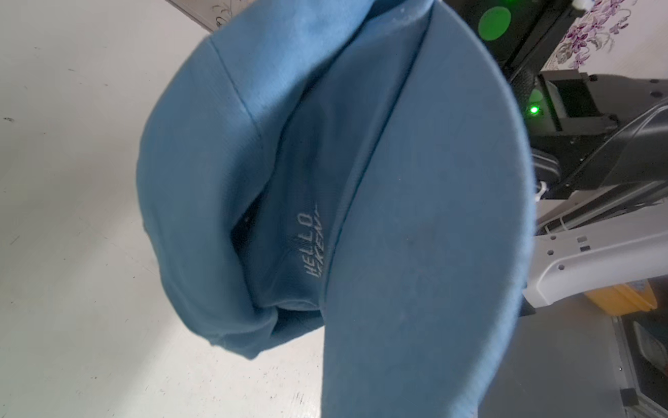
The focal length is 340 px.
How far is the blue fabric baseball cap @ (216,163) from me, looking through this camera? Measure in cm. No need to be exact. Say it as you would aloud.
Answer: Eleven centimetres
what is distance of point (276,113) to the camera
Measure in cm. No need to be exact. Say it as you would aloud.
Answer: Eleven centimetres
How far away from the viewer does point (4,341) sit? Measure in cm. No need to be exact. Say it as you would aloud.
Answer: Twenty-six centimetres
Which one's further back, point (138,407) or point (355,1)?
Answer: Point (138,407)
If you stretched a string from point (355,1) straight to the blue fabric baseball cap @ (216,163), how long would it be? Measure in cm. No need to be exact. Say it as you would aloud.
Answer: Six centimetres
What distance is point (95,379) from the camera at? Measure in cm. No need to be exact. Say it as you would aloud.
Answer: Twenty-seven centimetres
